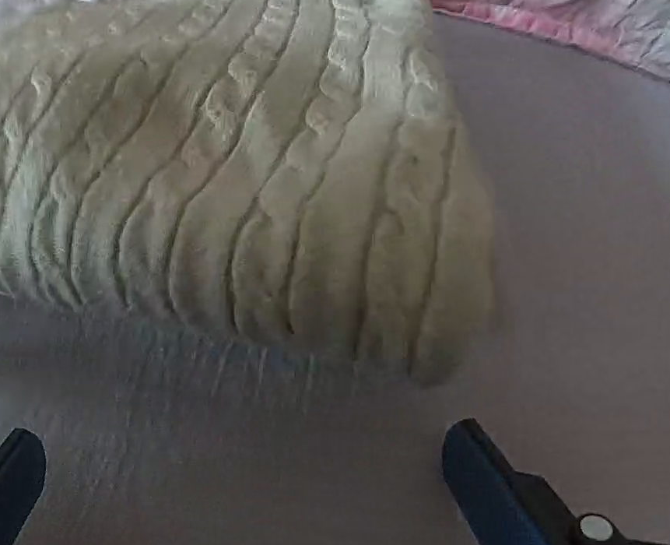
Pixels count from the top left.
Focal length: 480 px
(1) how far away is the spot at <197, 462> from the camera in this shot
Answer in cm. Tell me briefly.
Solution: 11.3 cm or so.
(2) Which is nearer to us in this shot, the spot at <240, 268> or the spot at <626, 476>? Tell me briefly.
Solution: The spot at <240, 268> is nearer.
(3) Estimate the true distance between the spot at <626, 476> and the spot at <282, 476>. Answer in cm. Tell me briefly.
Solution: That's roughly 10.4 cm.
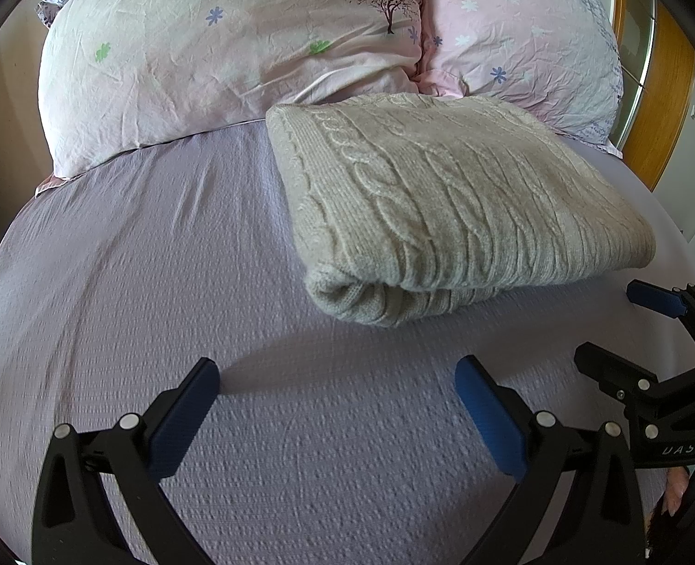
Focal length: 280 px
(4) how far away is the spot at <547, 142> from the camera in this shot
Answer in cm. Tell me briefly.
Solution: 16.7 cm or so.
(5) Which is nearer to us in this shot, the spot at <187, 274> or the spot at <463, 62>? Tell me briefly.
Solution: The spot at <187, 274> is nearer.
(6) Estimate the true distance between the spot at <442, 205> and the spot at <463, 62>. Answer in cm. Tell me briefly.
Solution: That's roughly 32.9 cm.
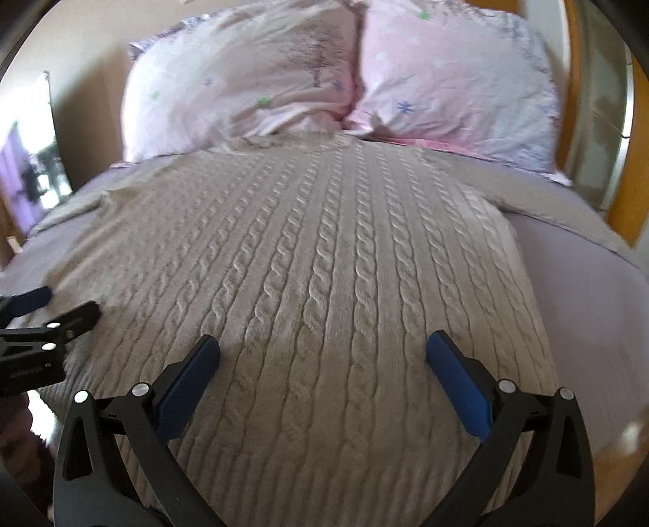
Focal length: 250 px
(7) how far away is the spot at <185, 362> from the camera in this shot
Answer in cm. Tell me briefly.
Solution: 8.4 cm or so.
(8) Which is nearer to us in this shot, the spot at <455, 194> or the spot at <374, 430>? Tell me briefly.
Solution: The spot at <374, 430> is nearer.
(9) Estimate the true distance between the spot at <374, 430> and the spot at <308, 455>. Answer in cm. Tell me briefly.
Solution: That's roughly 3.0 cm.
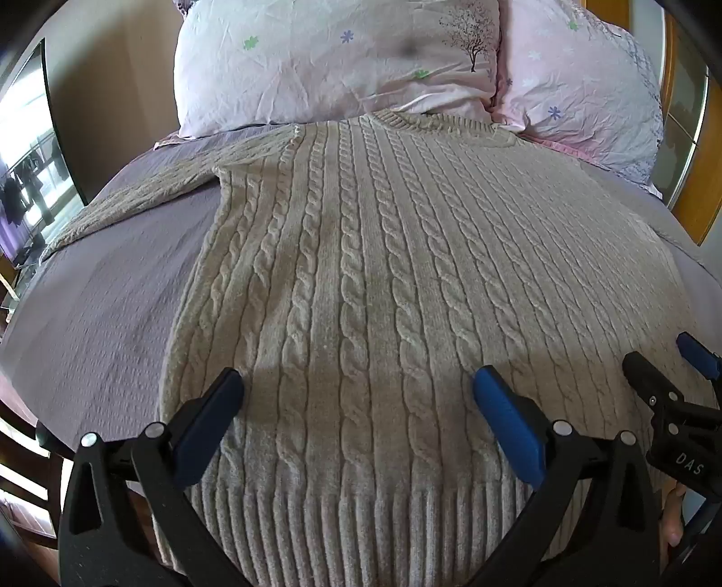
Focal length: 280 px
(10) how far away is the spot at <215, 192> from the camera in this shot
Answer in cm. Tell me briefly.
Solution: 22.5 cm or so.
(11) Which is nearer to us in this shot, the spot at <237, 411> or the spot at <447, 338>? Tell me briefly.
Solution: The spot at <237, 411> is nearer.
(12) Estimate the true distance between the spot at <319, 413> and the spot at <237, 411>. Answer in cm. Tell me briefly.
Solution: That's roughly 3.4 cm.
